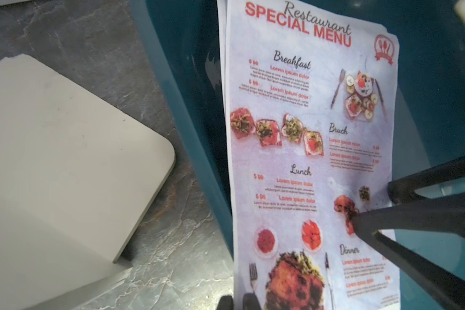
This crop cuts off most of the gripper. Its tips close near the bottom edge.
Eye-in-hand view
Q1. For alignment with the menu, how should the TCP move sideways and vertically in the tool frame, in centimeters? Leave out the unit. Use signs: + is left and up.
A1. [-5.3, 9.2]

